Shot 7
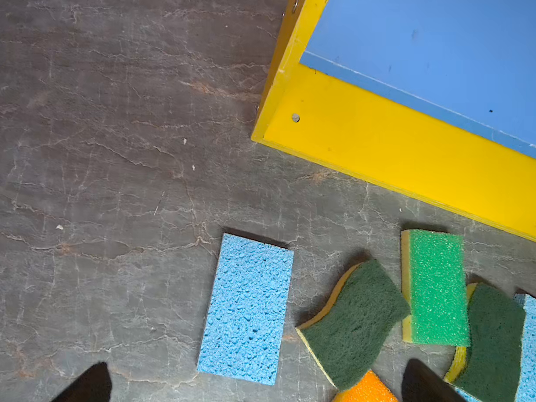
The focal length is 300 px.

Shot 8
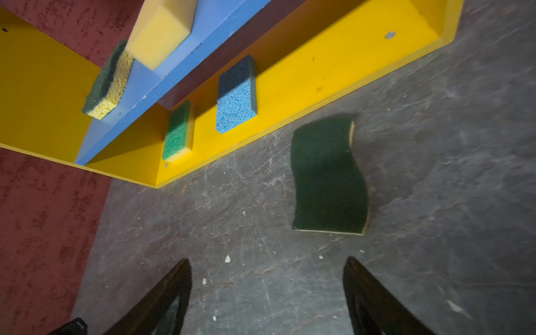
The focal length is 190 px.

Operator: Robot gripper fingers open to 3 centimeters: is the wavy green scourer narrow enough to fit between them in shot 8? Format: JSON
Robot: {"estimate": false}
